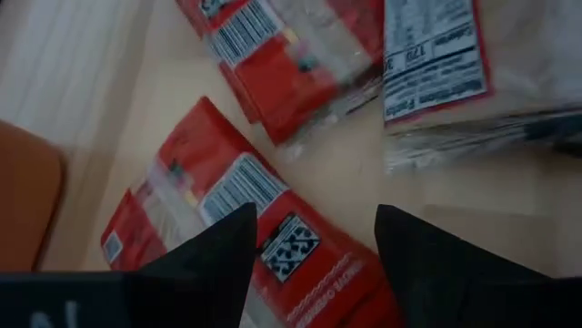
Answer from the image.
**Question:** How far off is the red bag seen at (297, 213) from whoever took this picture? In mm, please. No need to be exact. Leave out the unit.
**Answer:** 120

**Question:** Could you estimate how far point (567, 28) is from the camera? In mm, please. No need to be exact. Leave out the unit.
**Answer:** 96

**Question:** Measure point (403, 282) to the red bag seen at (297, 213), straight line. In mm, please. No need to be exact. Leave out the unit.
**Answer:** 49

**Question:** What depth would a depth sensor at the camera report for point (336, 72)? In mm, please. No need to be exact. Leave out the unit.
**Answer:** 136

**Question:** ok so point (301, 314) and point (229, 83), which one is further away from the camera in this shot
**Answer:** point (229, 83)

